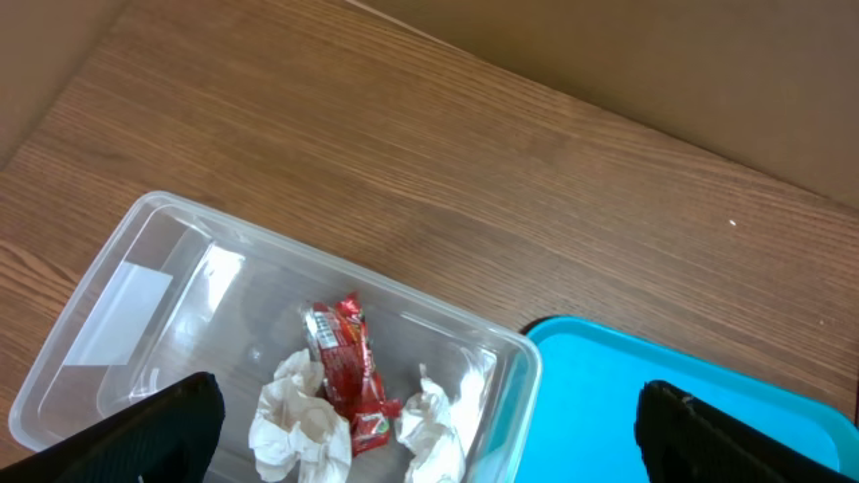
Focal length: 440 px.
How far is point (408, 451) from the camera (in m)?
0.369
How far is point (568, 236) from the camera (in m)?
0.424
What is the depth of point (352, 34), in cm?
48.1
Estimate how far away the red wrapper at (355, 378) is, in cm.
35.5
